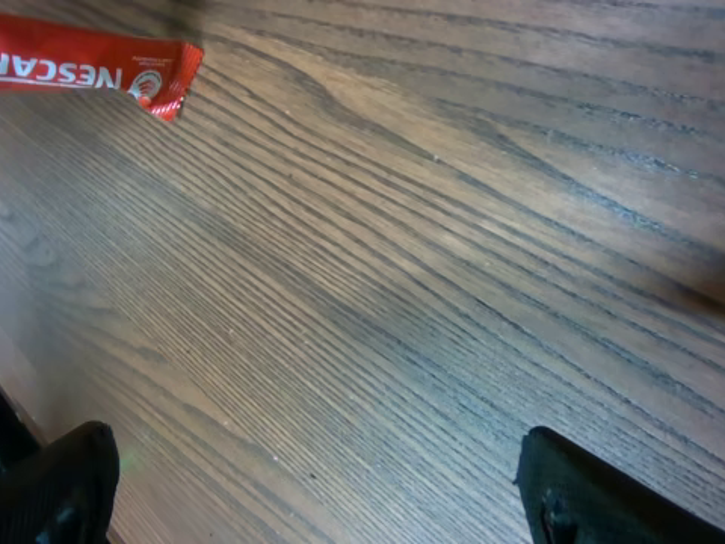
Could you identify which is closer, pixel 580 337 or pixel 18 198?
pixel 580 337

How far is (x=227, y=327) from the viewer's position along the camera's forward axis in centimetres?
21.3

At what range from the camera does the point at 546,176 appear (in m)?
0.127

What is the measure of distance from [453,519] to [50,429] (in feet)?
1.156

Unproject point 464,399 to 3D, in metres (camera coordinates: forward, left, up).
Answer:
(0.154, -0.031, -0.039)

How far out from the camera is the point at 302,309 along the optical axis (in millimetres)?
185

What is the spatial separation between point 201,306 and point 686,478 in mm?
183

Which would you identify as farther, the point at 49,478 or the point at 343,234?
the point at 343,234

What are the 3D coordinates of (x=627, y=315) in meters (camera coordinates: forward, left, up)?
(0.124, -0.064, -0.010)

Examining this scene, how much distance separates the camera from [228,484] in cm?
23.9

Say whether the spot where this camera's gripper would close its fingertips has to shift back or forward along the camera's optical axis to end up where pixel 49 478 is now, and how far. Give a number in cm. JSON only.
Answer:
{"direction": "back", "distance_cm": 2.6}

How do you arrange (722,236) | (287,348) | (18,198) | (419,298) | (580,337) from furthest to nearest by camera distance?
(18,198)
(287,348)
(419,298)
(580,337)
(722,236)

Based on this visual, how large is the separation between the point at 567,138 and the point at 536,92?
0.044 feet

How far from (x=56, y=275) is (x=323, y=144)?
23.7cm

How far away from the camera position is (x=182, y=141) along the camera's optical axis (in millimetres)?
202

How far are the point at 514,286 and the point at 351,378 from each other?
0.070 metres

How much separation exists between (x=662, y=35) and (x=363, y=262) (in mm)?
97

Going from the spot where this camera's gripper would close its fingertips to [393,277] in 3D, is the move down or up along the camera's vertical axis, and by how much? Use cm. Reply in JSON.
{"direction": "up", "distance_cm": 3.3}

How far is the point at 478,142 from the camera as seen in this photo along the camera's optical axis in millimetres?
134

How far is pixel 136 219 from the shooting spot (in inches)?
9.26

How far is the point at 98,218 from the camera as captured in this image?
0.255 m

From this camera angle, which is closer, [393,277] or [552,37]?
[552,37]

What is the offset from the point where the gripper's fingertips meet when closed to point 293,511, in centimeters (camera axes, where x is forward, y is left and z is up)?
(12.0, 2.3, -7.2)

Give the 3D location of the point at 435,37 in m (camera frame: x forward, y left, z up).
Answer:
(0.134, -0.020, 0.064)

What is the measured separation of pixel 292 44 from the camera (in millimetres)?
161

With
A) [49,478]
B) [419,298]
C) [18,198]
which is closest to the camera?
[49,478]

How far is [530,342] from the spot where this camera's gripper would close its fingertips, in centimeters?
7.1
